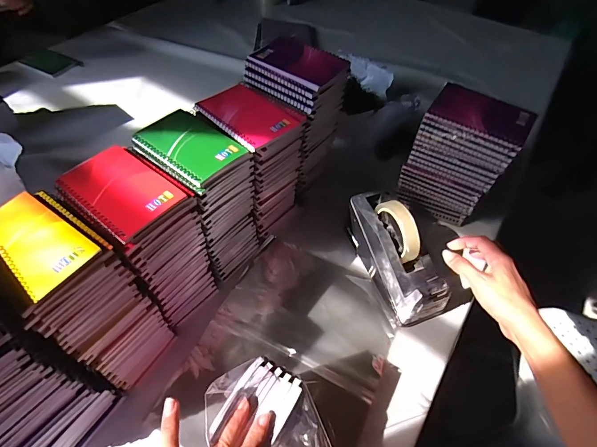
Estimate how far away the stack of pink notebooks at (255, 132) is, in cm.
55.8
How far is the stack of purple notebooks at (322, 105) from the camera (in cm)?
59.1
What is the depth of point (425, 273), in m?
0.497
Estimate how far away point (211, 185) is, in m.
0.467
